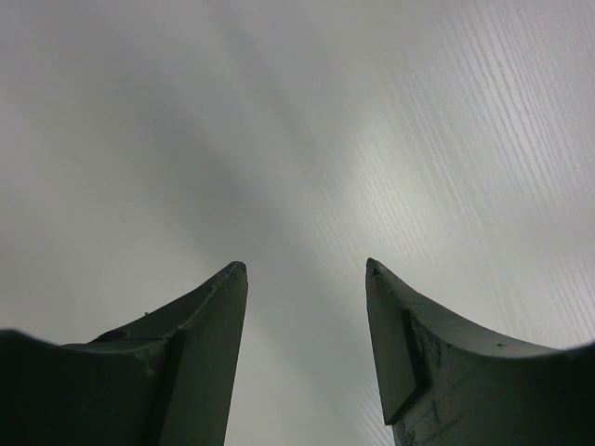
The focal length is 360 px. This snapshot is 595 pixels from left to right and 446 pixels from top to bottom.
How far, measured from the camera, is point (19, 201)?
0.815 ft

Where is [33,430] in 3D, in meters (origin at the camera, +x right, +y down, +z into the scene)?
(-0.030, 0.023, 0.040)

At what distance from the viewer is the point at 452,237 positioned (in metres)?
0.247

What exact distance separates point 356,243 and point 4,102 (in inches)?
9.56

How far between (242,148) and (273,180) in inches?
1.13

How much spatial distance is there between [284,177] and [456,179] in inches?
4.38

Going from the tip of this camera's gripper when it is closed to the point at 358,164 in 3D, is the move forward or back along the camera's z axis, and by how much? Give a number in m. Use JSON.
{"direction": "forward", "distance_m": 0.082}

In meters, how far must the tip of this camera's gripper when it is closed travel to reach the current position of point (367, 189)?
0.106

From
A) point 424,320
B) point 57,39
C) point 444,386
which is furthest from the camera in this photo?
point 57,39

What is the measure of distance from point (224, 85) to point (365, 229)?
0.129 meters

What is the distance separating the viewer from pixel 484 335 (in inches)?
2.92

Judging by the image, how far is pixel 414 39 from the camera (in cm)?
20.5

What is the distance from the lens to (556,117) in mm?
217

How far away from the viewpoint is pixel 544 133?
0.221 meters

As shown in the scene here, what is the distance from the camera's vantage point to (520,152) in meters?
0.225

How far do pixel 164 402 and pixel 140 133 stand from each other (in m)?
0.202

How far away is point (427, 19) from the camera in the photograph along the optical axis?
20.2 cm

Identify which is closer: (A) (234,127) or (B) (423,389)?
(B) (423,389)

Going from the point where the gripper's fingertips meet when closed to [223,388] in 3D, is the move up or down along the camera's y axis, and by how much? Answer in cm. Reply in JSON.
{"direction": "down", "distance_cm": 3.1}

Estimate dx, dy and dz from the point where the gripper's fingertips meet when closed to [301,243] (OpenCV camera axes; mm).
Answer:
(-1, -5, 103)

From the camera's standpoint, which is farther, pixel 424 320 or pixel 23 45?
pixel 23 45

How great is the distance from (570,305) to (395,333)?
0.789 ft

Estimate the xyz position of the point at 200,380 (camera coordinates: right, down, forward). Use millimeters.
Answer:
(-24, 37, 86)

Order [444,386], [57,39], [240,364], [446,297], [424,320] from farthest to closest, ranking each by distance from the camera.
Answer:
[240,364]
[446,297]
[57,39]
[424,320]
[444,386]

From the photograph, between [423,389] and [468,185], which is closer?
[423,389]

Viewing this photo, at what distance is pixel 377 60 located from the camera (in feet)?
0.688

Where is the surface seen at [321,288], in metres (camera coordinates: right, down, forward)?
(0.014, 0.047, 0.264)
